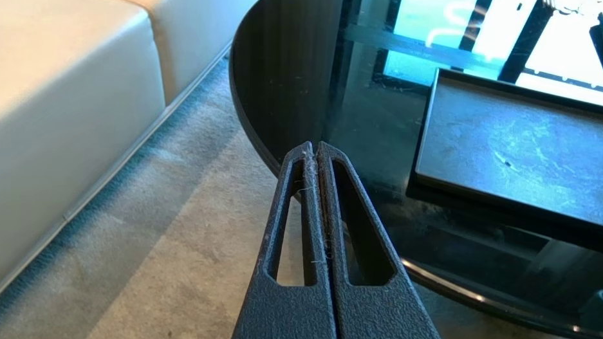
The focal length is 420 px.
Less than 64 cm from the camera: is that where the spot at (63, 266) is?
No.
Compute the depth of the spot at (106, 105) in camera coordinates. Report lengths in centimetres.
It's 80.2 cm away.
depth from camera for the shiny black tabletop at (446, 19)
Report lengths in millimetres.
I'd estimate 817 mm.
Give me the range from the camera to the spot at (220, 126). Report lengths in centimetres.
The camera is 121.3 cm from the spot at (220, 126).
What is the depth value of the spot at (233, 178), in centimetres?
The spot at (233, 178) sits about 108.1 cm away.
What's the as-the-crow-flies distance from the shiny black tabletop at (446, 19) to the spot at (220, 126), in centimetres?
~66.7 cm
